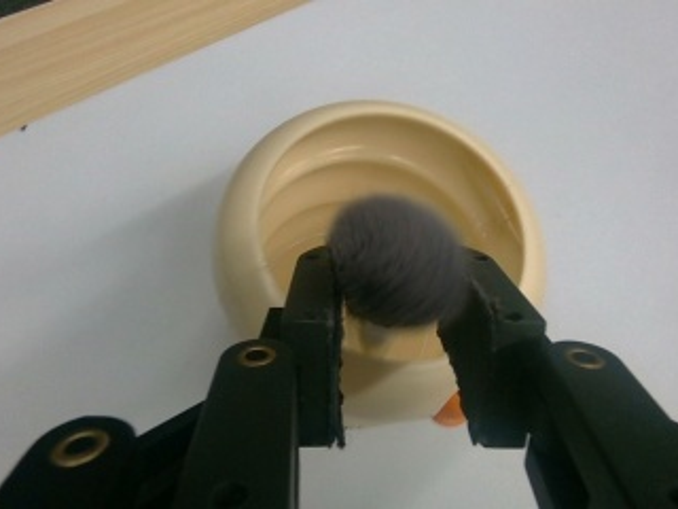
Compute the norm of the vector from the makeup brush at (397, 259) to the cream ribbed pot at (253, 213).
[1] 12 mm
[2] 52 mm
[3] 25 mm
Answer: 2
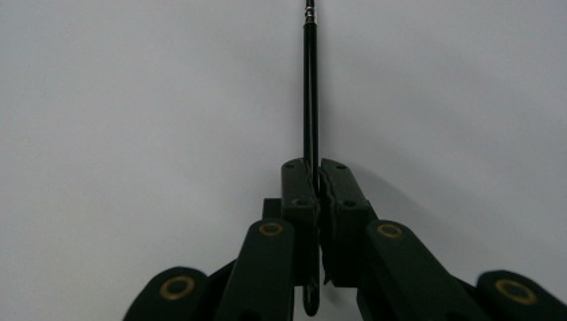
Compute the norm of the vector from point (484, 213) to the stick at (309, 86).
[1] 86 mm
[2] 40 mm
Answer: 1
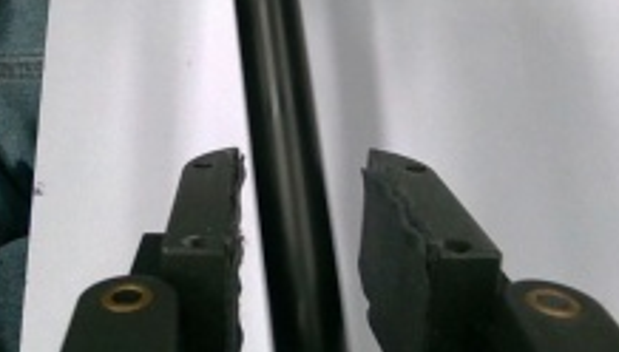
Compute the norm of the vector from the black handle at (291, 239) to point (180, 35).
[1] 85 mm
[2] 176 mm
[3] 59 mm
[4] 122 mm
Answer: 4
